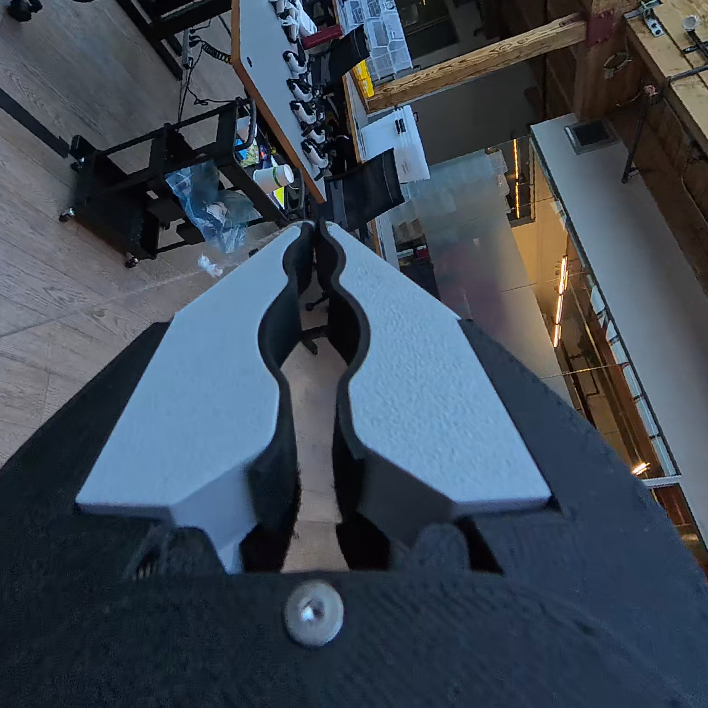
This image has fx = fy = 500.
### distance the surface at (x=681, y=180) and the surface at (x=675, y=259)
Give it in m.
0.85 meters.

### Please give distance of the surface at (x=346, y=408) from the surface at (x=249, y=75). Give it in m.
1.61 meters.

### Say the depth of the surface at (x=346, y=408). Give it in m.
0.08 meters.

